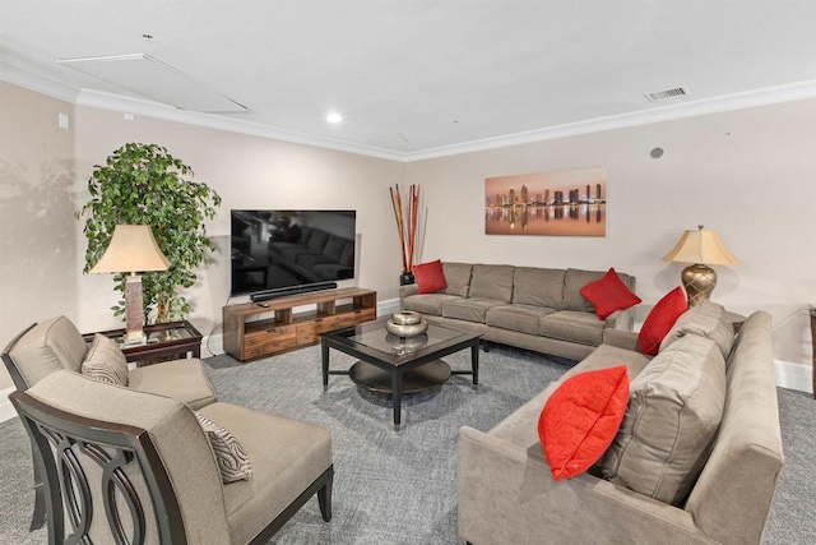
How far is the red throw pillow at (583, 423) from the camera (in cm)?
128.0
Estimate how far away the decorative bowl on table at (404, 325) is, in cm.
323.4
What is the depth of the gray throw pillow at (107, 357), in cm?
191.6
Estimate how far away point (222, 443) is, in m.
1.363
